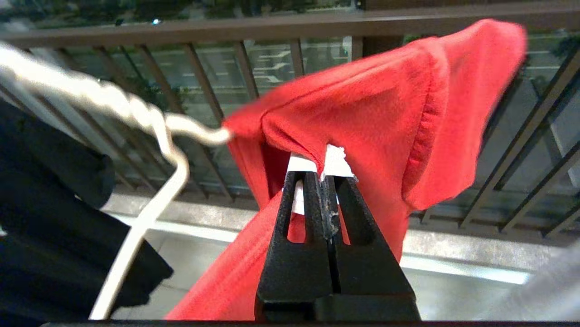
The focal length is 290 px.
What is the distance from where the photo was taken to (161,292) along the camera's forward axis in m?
1.33

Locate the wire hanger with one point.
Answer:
(140, 113)
